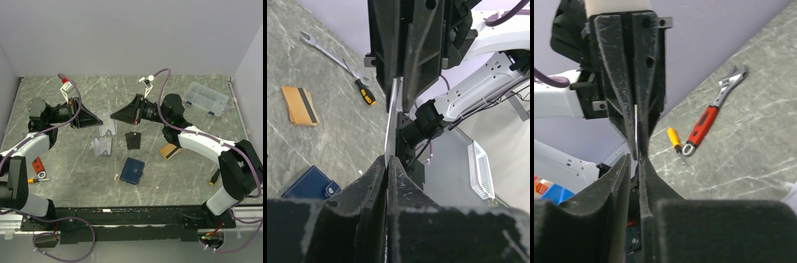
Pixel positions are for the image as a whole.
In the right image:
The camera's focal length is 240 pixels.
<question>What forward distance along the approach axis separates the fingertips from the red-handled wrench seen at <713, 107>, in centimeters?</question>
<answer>31.7</answer>
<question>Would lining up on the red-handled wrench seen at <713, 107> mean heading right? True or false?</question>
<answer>true</answer>
